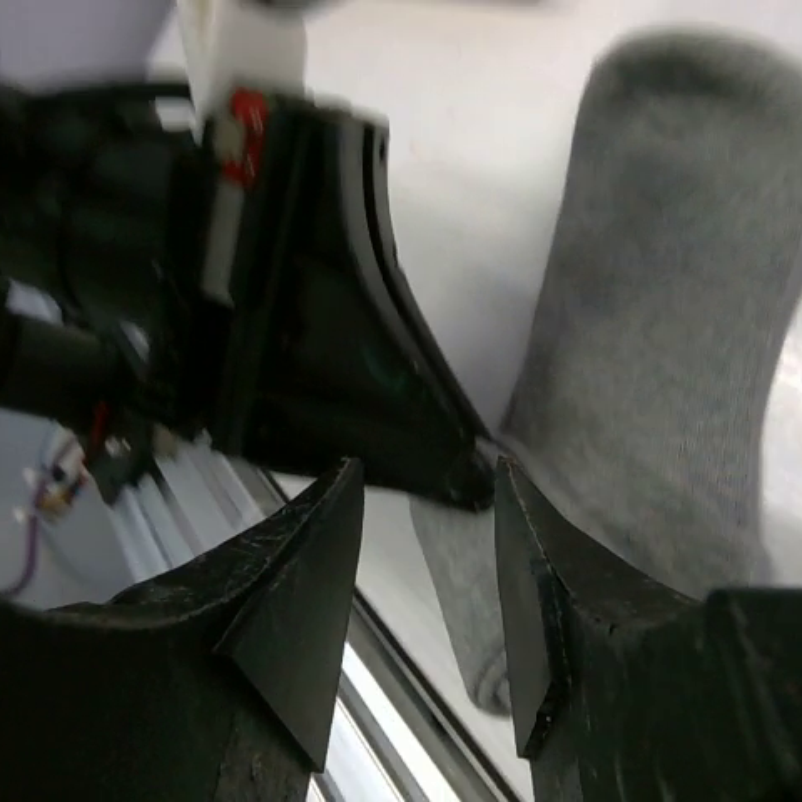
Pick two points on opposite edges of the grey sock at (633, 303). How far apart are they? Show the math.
Actual size ≈ 8.0 cm
Endpoints: (541, 289), (785, 328)
Size in pixels = sqrt((785 - 541)^2 + (328 - 289)^2) = 247 px
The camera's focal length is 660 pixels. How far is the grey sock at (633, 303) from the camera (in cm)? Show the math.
Distance from the camera = focal length * actual size / size in pixels = 660 * 8.0 / 247 = 21.4 cm
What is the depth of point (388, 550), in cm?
25.0
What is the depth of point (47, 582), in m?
0.421
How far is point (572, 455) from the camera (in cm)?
21.0
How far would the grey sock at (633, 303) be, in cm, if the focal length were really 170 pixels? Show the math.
Distance from the camera = focal length * actual size / size in pixels = 170 * 8.0 / 247 = 5.5 cm
